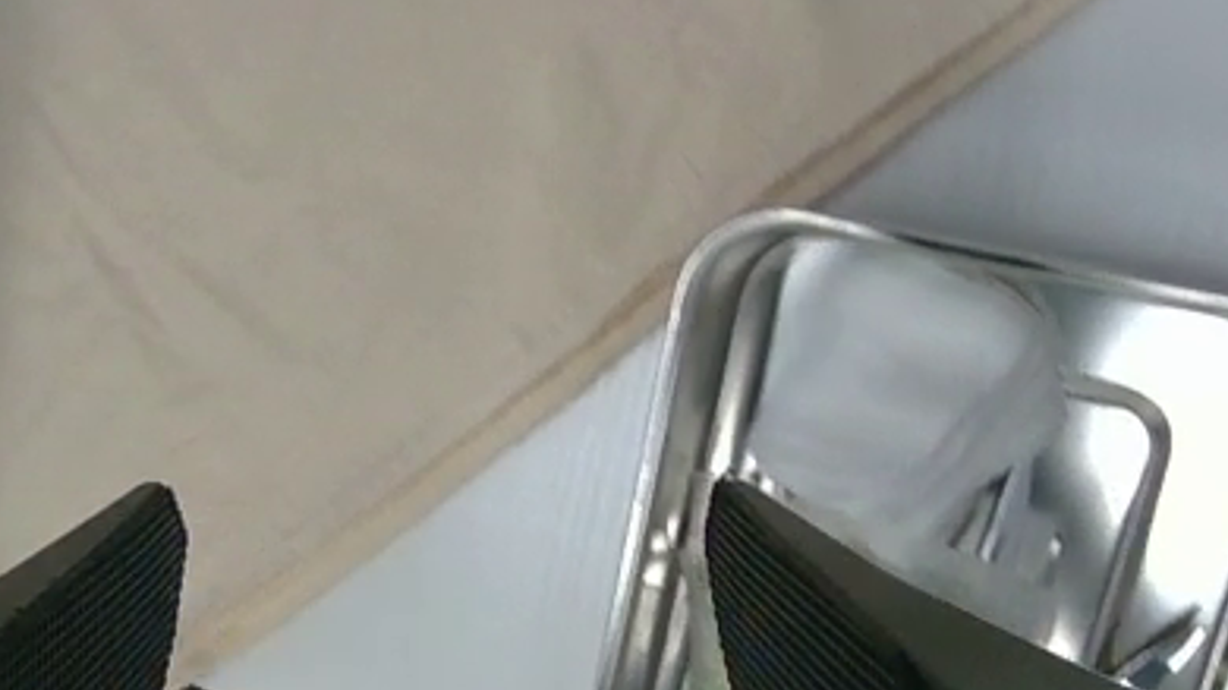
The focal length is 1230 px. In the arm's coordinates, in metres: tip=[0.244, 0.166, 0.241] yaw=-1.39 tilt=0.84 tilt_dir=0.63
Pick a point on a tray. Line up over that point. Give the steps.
Tray: pixel (1204, 474)
Where the gripper would land: (796, 323)
Error right in the picture: about 0.102 m
Error up in the picture: about -0.035 m
Picture right, in the arm's axes = (cos(yaw), sin(yaw)) = (cos(-1.39), sin(-1.39)) = (0.180, -0.984)
Picture up, in the arm's axes = (-sin(yaw), cos(yaw)) = (0.984, 0.180)
Move = error right * picture right + error up * picture up = 0.102 * (0.180, -0.984) + (-0.035) * (0.984, 0.180) = (-0.016, -0.107) m
New position = tip + move = (0.244, 0.166) + (-0.016, -0.107) = (0.228, 0.059) m
Length of the move = sqrt((-0.016)^2 + (-0.107)^2) = 0.108 m
Lined up before the move (within 0.02 m)? 0.108 >= 0.02, so no
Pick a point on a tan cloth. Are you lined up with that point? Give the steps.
Tan cloth: pixel (203, 39)
Where the gripper would land: (796, 323)
Error right in the picture: about -0.210 m
Error up in the picture: about 0.091 m
Picture right, in the arm's axes = (cos(yaw), sin(yaw)) = (cos(-1.39), sin(-1.39)) = (0.180, -0.984)
Picture up, in the arm's axes = (-sin(yaw), cos(yaw)) = (0.984, 0.180)
Move = error right * picture right + error up * picture up = -0.210 * (0.180, -0.984) + 0.091 * (0.984, 0.180) = (0.052, 0.223) m
New position = tip + move = (0.244, 0.166) + (0.052, 0.223) = (0.296, 0.389) m
Length of the move = sqrt(0.052^2 + 0.223^2) = 0.229 m
Lined up (within 0.02 m)? 0.229 >= 0.02, so no
